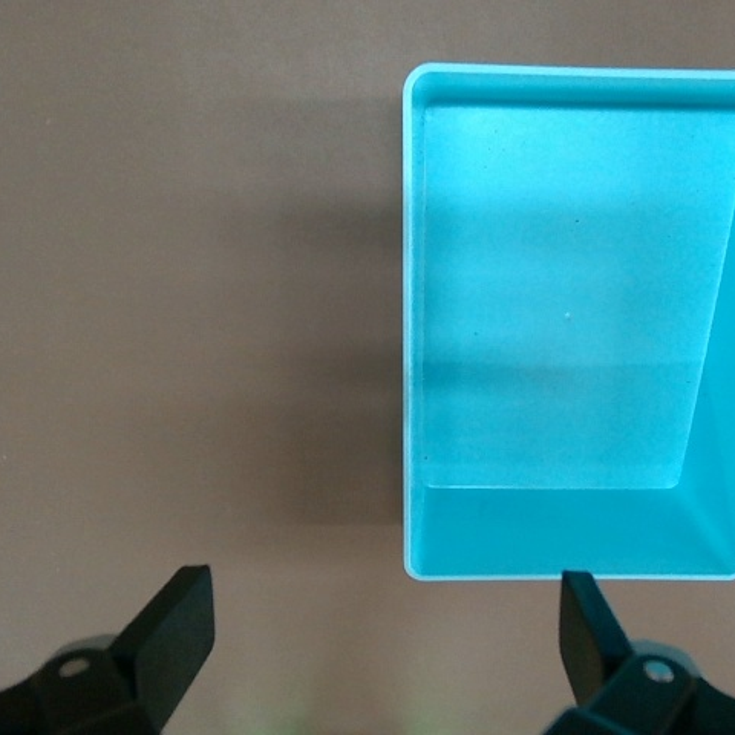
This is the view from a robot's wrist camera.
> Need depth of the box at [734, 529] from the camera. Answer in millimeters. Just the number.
419
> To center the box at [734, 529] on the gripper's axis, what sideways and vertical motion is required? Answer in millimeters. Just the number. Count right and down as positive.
(229, 83)
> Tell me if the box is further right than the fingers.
yes
